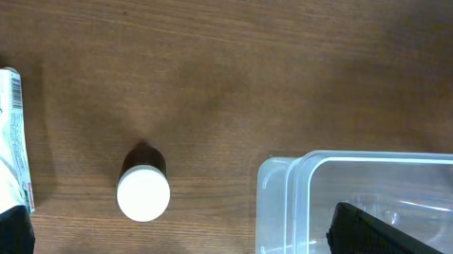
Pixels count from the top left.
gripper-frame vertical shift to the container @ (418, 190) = down by 5.8 in
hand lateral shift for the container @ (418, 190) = right by 9.8 in
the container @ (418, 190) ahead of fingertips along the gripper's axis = 7.3 in
